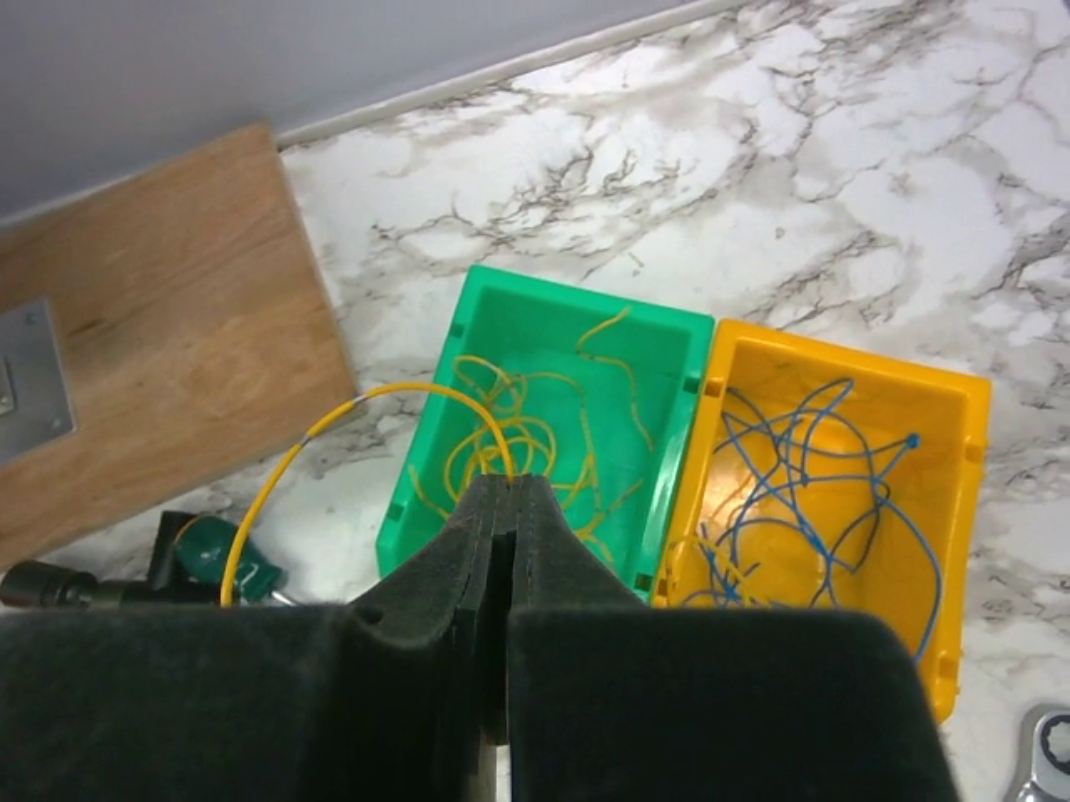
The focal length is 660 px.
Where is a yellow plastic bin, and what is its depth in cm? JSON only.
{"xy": [905, 425], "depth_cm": 31.0}
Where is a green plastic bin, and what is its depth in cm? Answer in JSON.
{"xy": [519, 321], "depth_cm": 33.9}
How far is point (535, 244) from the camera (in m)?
0.408
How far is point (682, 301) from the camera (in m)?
0.388
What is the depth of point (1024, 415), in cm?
35.1
